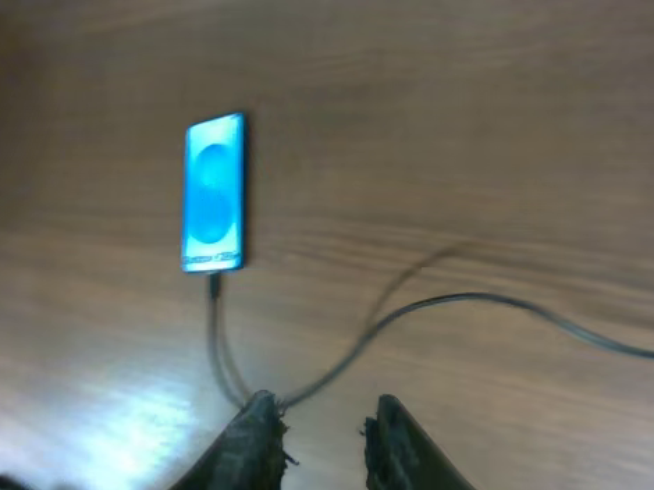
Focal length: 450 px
The real-world length of the phone comes to approximately 6 inches.
The z-distance from the camera to the phone is 18 inches.
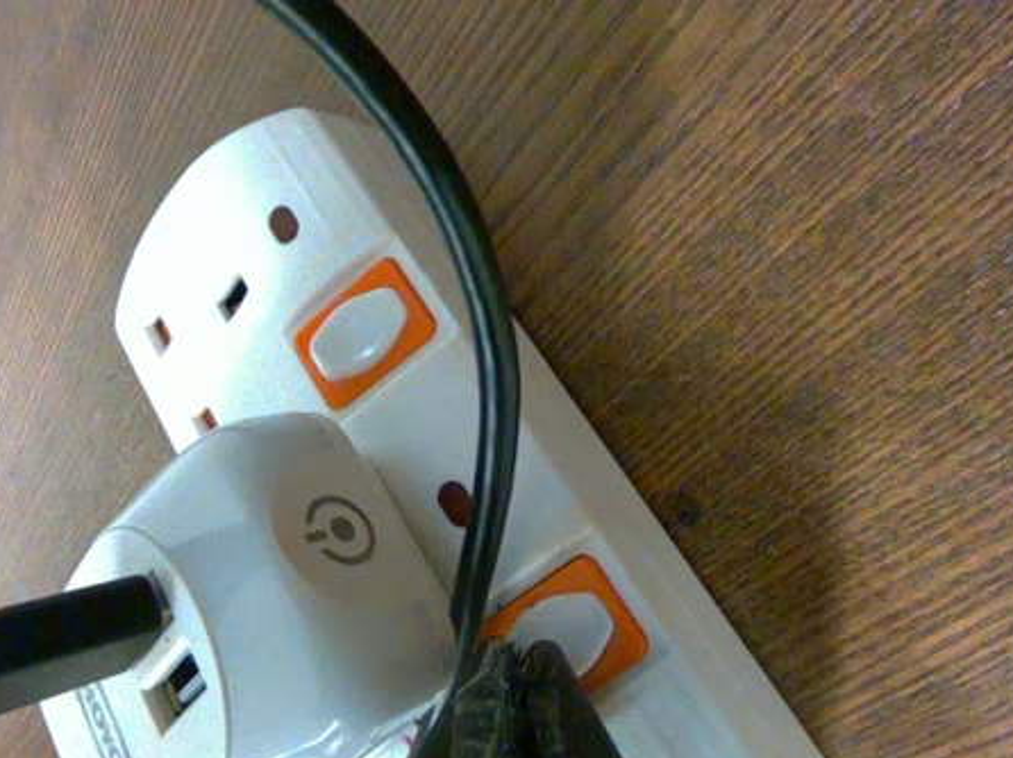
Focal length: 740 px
The z-distance from the camera to the orange switch at (x=375, y=325) is 4 inches.
